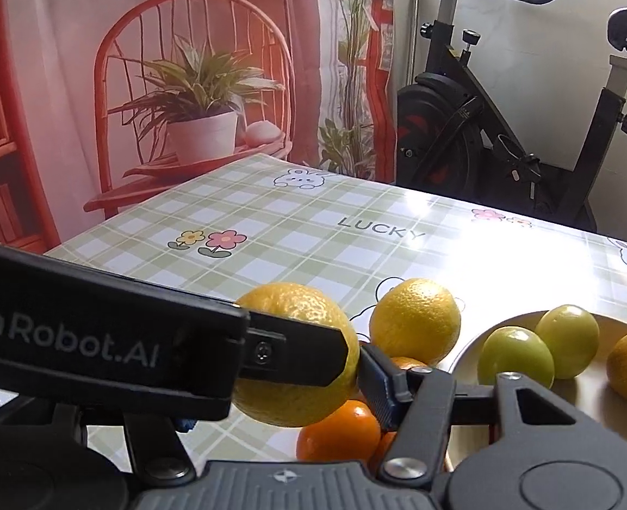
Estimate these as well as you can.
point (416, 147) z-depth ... 126.2 centimetres
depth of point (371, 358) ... 12.1 centimetres
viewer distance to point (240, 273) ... 35.0 centimetres
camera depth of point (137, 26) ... 55.2 centimetres
